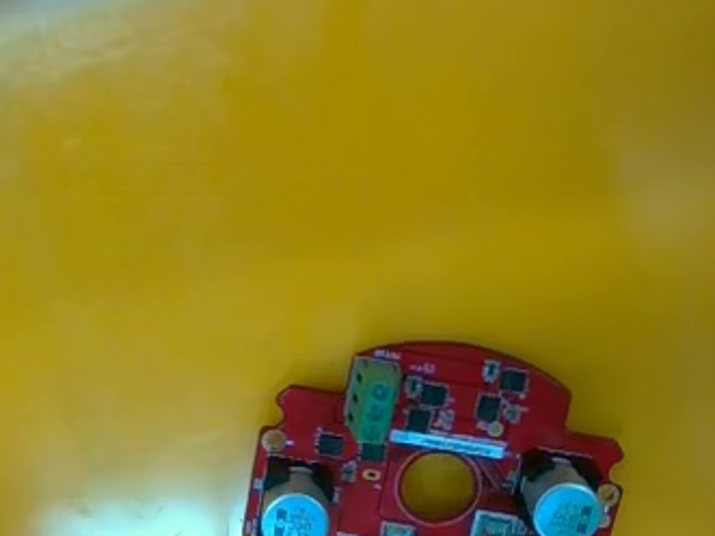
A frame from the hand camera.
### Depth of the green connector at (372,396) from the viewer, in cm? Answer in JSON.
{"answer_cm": 20}

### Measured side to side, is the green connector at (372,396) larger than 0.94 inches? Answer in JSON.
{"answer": false}

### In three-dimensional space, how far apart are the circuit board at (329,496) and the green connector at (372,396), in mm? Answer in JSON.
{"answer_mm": 26}

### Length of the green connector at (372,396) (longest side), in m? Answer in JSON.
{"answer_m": 0.02}

